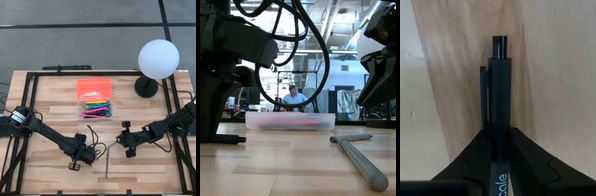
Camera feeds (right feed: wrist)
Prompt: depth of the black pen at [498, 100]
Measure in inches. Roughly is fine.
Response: Roughly 3 inches.

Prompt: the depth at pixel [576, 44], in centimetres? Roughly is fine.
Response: Roughly 8 centimetres.

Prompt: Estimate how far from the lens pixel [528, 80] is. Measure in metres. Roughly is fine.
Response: Roughly 0.08 metres.

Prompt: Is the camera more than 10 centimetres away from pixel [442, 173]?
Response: No.

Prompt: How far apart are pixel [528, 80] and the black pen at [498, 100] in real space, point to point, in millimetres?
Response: Roughly 14 millimetres.

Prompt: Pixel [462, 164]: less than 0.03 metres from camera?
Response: No.

